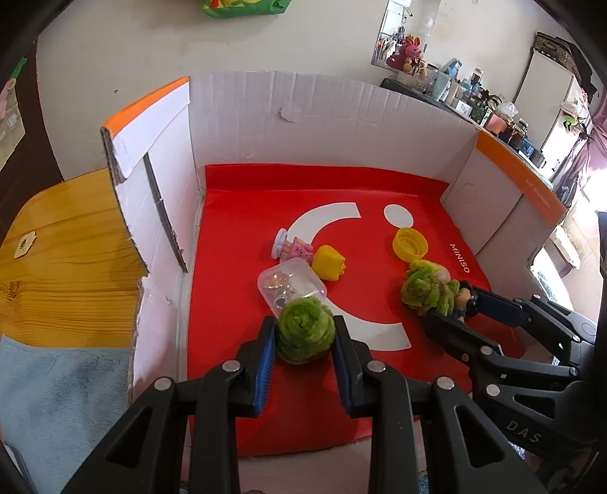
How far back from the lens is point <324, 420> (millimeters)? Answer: 100 mm.
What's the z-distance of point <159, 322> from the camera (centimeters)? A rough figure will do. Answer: 10 cm.
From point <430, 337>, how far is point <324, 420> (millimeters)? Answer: 82 mm.
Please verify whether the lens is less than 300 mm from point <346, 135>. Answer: Yes.
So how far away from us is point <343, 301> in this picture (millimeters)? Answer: 149 mm.
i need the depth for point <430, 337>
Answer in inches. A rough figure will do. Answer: 5 in.
